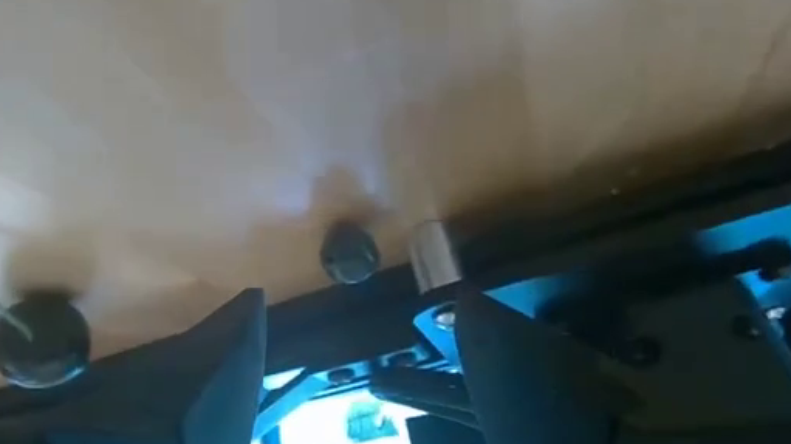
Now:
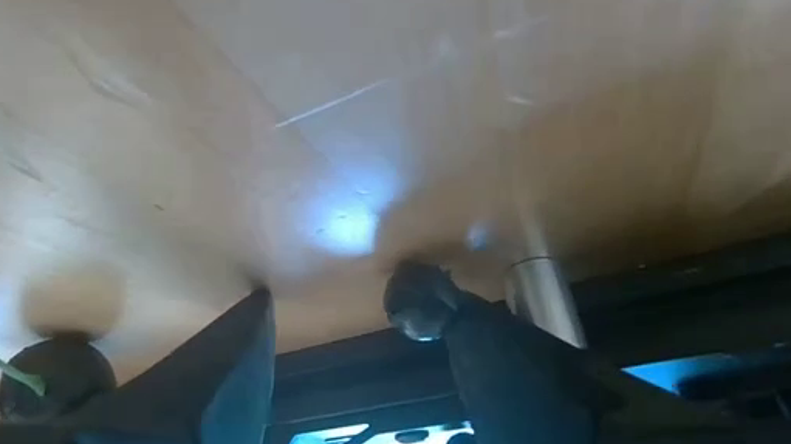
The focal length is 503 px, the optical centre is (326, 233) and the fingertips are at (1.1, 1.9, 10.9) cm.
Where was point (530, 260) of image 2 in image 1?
[426, 223]
